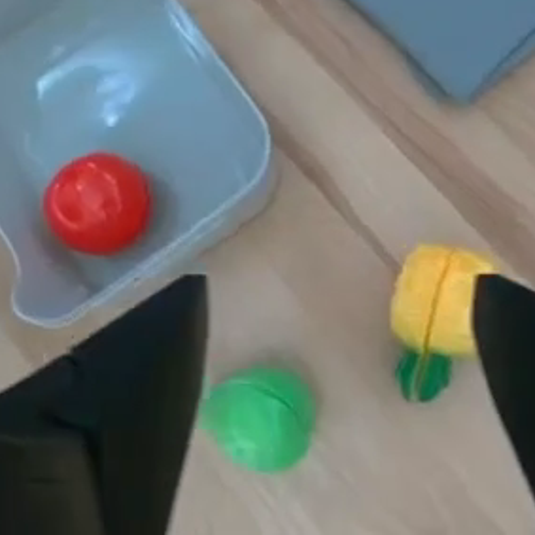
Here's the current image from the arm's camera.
> Poking the green toy fruit at pixel (258, 409) so it drifts away from the red fruit at pixel (99, 193): left or right side, as the camera sees it?
left
> To make the red fruit at pixel (99, 193)'s bounding box enclose the green toy fruit at pixel (258, 409) as well, do you extend it on the right or left side?
right
